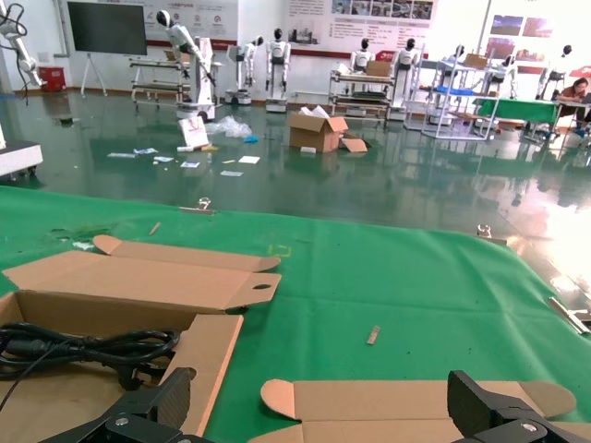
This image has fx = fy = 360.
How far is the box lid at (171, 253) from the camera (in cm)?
58.7
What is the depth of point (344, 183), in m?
3.22
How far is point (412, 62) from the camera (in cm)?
487.6
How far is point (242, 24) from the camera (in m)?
5.29
